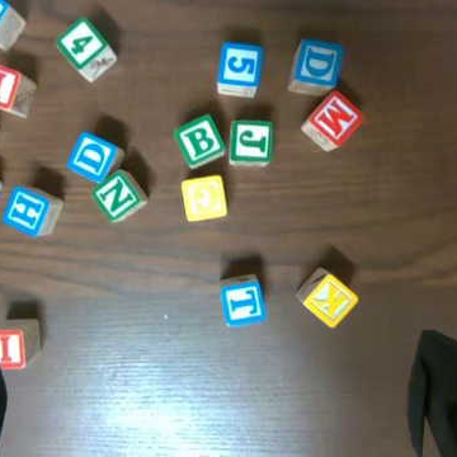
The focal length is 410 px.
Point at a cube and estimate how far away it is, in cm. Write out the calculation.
Pixel: (85, 48)
Opposite edges: (71, 62), (102, 36)
Size in the image = sqrt((102 - 71)^2 + (62 - 36)^2) = 40 px
True size: about 3.0 cm
Distance from the camera = focal length * true size / size in the image = 410 * 3.0 / 40 = 30.8 cm
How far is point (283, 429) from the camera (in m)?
0.345
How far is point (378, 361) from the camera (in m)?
0.337
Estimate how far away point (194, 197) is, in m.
0.307
